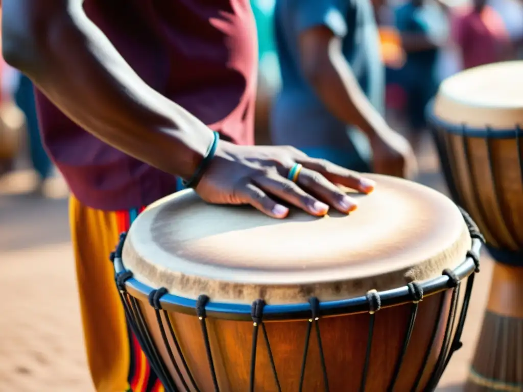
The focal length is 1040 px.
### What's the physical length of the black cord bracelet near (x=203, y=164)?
6.5 cm.

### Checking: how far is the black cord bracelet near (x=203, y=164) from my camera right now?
113.3 cm.

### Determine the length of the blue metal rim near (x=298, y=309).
33.8 cm.

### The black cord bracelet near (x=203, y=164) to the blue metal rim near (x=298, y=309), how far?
21.5 cm.

